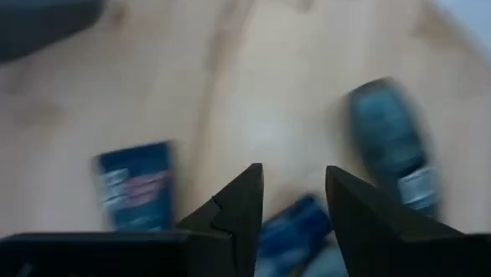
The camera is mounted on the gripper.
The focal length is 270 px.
What 3D move, in the hand's own frame, puts the fingertips on the blue packet? Report lengths in m. Just the number. Positive means right and up and forward.
=> (-0.090, -0.030, +0.040)
